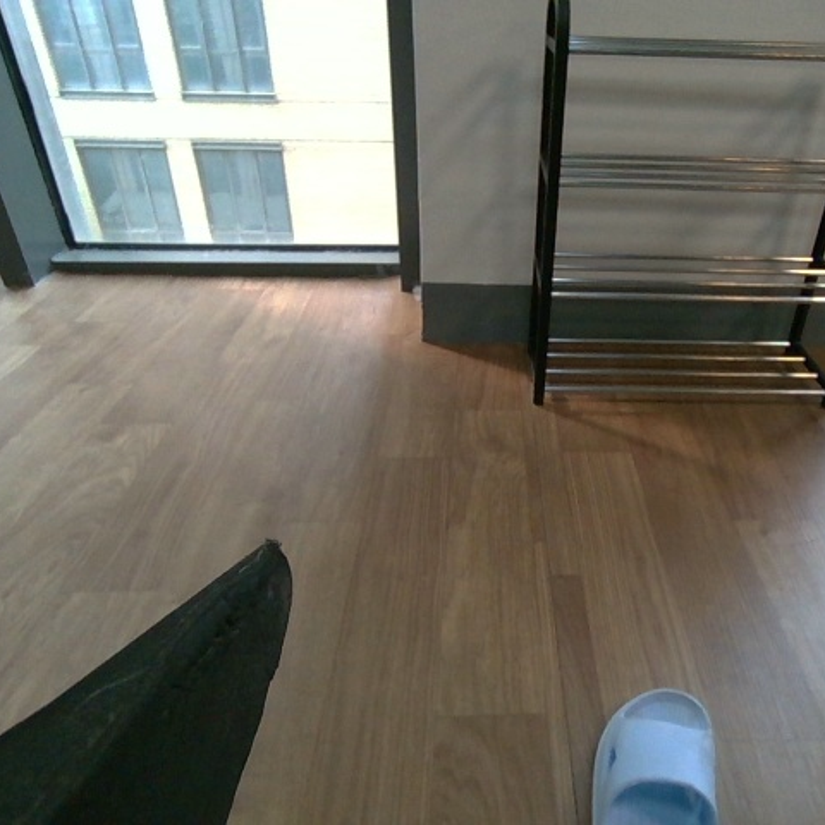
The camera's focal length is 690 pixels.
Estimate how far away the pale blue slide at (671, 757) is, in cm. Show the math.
Real span ≈ 9.8 cm
Opposite edges: (597, 757), (714, 757)
Span in the image = 714 - 597 = 117 px
Distance from the camera = focal length · real span / span in the image = 690 · 9.8 / 117 = 57.8 cm
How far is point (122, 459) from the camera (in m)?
0.974
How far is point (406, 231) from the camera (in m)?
1.406
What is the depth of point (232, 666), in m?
0.082
